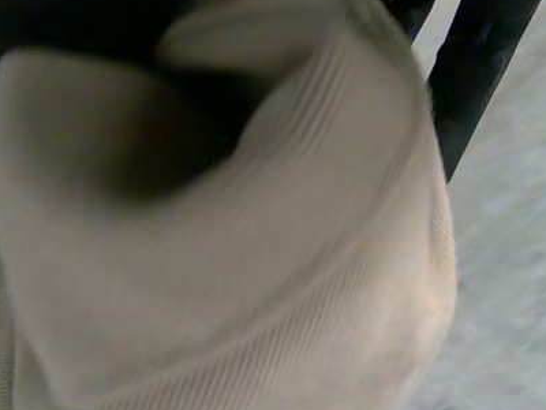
Input: What's the camera depth reading for the surface at 475,135?
Output: around 570 mm
Input: Can you estimate how far the surface at 498,295 is from the surface at 503,346?
Output: around 47 mm
Input: Compute the depth of the surface at 503,346 in camera coordinates.
Output: around 519 mm
Input: Between the surface at 498,140 and the surface at 451,394, what's the distance?
Output: around 259 mm
